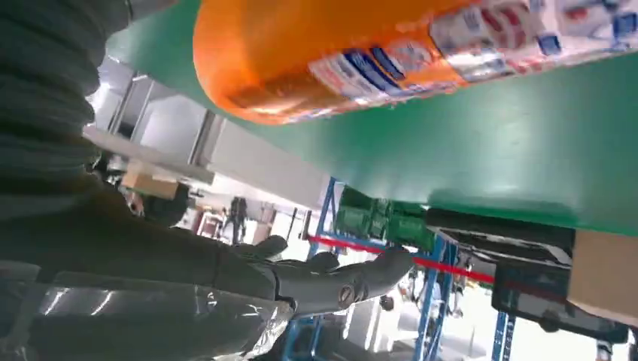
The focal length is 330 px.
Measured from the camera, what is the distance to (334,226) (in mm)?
2784

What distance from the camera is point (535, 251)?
0.660 metres

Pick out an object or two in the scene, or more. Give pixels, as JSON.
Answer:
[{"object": "bottle", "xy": [353, 53]}]
